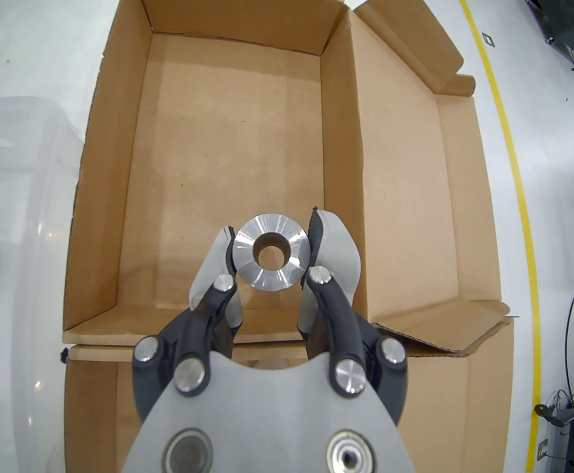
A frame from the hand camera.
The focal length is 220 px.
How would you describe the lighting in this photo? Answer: Bright and fairly even
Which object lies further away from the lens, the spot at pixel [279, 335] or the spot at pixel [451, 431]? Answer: spot at pixel [451, 431]
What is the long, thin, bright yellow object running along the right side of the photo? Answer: It is a yellow line marked on the floor.
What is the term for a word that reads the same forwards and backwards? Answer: Such a word is called a palindrome.
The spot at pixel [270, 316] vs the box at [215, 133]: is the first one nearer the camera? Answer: Yep
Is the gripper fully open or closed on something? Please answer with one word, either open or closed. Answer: Closed
